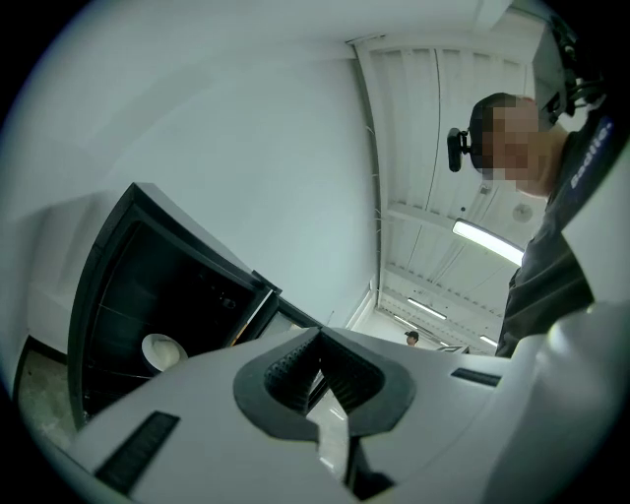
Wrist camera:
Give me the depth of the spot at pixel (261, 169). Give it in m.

The spot at pixel (261, 169) sits about 0.701 metres away.

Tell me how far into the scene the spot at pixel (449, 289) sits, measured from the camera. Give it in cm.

Estimated at 266.0 centimetres.

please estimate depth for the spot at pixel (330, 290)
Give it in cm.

That's 195.3 centimetres.

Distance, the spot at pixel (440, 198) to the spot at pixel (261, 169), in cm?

203.1 centimetres or so.

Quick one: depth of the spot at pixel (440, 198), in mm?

The depth is 1494 millimetres.

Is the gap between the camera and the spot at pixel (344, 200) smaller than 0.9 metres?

No.

